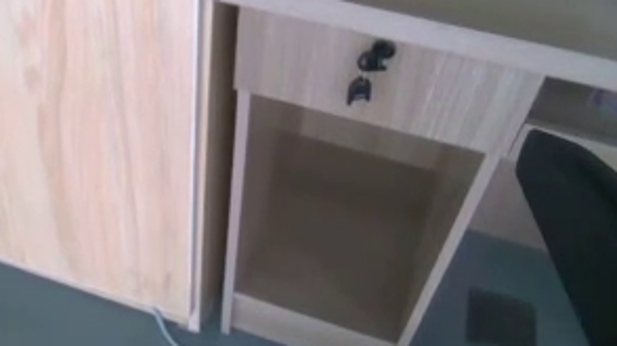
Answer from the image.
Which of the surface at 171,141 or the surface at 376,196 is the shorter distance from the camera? The surface at 171,141.
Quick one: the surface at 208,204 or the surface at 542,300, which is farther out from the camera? The surface at 542,300.
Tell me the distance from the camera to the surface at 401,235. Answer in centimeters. 110.5 centimeters.
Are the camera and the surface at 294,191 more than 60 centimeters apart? Yes.
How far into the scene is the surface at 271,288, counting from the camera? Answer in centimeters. 101.5 centimeters.
